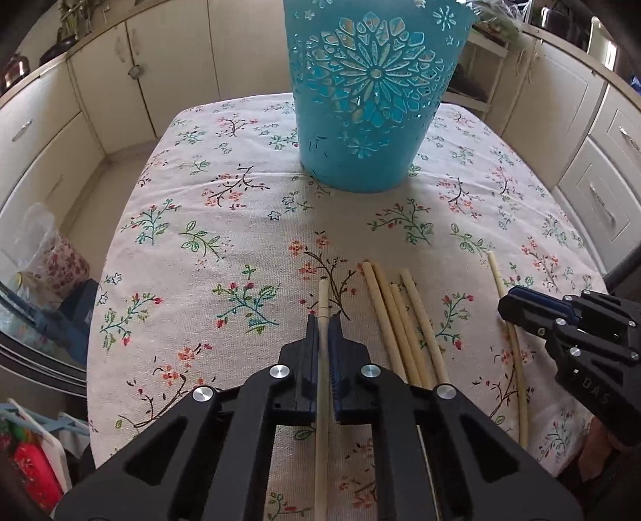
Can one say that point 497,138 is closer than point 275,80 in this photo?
Yes

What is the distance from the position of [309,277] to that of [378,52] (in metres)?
0.136

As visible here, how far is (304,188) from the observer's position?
0.623 ft

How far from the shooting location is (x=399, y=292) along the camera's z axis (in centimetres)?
14.5

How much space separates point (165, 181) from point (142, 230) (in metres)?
0.058

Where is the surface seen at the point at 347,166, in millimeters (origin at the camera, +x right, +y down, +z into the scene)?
(21, -69, 171)

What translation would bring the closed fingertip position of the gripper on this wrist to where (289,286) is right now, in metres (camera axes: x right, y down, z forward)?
(-0.017, -0.020, 0.013)

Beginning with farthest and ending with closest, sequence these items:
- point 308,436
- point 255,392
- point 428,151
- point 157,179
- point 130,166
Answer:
point 130,166
point 428,151
point 157,179
point 308,436
point 255,392

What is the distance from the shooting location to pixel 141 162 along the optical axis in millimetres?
911

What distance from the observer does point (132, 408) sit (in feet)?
0.298

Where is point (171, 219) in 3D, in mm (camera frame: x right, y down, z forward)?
(-115, -32, 167)

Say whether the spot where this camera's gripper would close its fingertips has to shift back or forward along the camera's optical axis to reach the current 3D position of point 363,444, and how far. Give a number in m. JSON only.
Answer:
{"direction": "back", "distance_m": 0.035}

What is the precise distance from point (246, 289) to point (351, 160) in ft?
0.370

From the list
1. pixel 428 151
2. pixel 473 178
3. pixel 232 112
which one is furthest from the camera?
pixel 232 112

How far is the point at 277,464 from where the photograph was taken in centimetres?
8.8

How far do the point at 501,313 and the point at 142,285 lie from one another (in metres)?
0.244

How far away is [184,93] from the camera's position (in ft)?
2.503

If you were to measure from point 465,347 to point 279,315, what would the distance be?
0.113 metres

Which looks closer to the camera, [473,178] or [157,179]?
[157,179]

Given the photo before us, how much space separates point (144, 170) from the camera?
0.202 metres

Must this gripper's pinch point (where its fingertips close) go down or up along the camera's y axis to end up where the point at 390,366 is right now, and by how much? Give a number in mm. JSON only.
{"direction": "down", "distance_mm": 22}

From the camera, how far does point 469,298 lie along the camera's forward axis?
142 millimetres

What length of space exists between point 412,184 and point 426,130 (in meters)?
0.057

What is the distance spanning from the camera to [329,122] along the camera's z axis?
14.3 centimetres

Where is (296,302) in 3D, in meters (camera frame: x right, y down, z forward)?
(-0.013, 0.024, 0.138)

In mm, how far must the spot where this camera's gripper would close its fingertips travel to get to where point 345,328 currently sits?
15

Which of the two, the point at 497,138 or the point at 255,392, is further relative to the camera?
the point at 497,138
